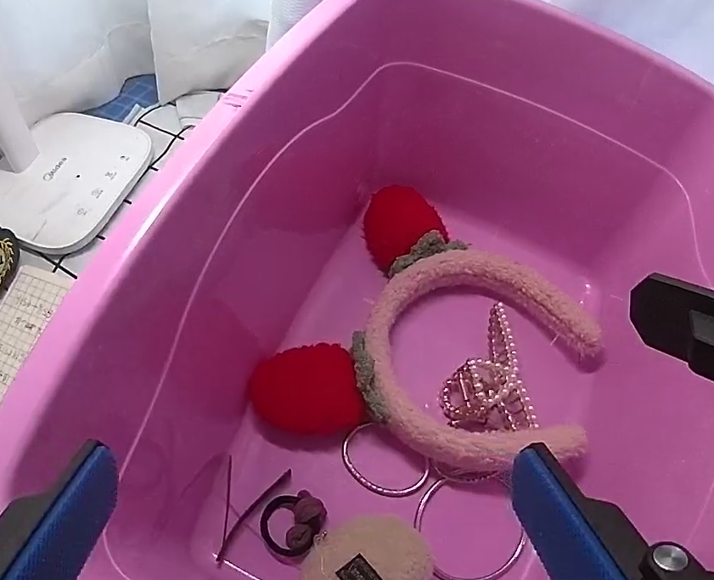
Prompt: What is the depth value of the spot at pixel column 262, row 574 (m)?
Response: 0.262 m

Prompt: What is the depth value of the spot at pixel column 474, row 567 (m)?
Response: 0.275 m

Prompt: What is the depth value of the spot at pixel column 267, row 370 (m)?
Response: 0.295 m

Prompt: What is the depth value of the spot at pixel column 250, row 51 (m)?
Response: 0.423 m

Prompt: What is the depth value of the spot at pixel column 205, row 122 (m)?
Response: 0.180 m

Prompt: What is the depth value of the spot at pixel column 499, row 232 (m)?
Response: 0.396 m

